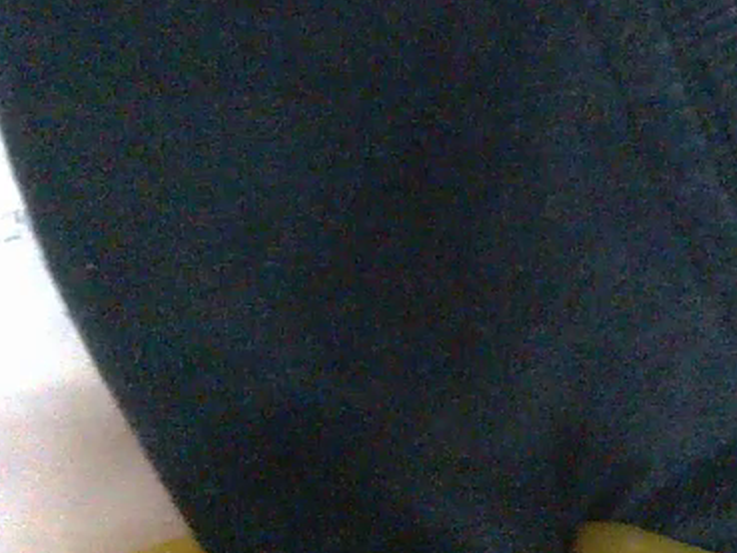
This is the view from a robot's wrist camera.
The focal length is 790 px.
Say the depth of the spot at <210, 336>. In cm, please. 7.3 cm
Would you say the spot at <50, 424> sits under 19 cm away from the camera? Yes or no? yes
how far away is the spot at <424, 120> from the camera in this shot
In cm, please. 7.4 cm
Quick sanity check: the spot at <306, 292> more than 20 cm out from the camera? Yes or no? no
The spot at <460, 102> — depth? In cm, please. 7.4 cm
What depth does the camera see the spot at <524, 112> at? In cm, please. 7.6 cm
